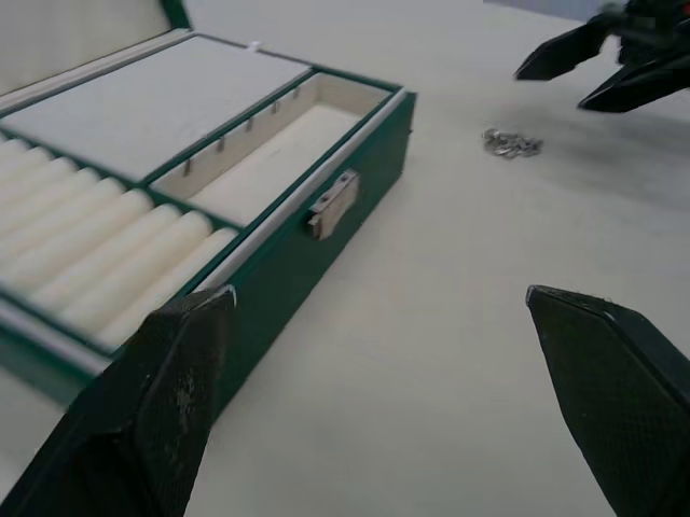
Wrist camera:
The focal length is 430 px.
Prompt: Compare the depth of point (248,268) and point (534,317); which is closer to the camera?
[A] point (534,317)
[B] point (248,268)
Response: [A]

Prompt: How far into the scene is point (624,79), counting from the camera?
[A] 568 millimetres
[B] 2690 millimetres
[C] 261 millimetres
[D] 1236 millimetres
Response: [C]

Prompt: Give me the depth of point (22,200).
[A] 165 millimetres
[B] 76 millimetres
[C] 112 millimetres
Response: [A]

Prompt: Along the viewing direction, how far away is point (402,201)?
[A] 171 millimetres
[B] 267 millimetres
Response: [B]

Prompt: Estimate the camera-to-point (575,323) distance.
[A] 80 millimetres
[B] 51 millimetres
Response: [A]

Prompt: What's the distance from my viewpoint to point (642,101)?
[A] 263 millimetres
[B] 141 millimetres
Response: [A]

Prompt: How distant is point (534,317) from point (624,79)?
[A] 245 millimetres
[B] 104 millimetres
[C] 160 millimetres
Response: [A]

